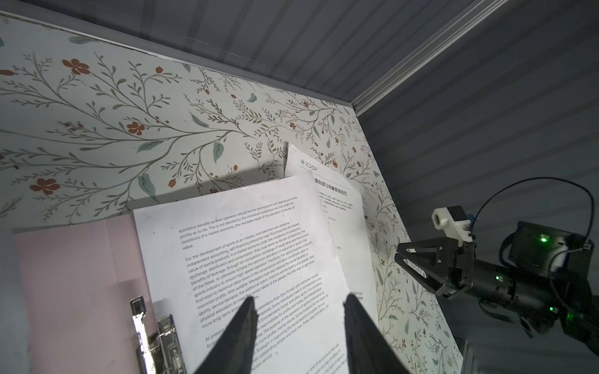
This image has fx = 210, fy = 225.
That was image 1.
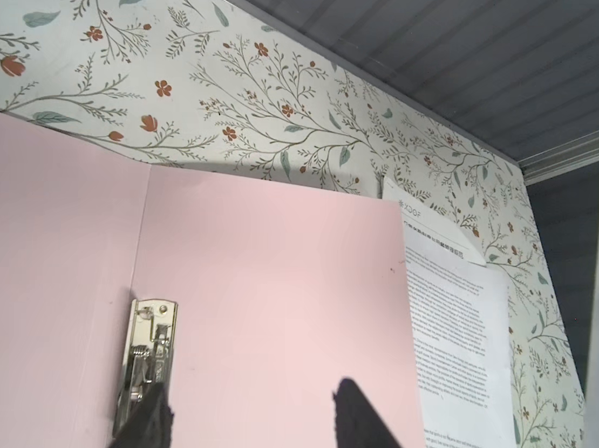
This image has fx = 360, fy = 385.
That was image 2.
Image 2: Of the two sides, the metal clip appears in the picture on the left.
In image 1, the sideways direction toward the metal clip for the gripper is left.
